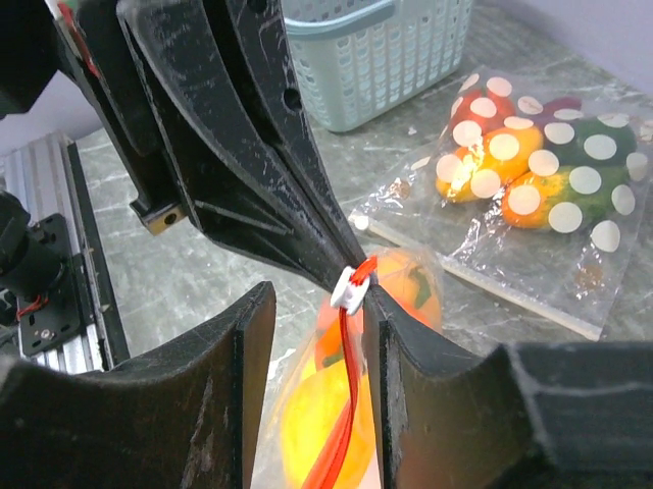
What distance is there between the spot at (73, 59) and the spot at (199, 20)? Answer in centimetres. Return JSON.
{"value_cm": 4.4}

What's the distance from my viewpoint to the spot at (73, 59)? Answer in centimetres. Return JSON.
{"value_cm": 12.4}

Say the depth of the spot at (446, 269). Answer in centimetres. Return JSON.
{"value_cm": 42.7}

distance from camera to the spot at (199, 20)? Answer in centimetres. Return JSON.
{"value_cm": 11.6}

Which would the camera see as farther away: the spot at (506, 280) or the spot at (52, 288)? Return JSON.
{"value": "spot at (52, 288)"}

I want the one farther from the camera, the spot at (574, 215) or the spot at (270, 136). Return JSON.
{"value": "spot at (574, 215)"}

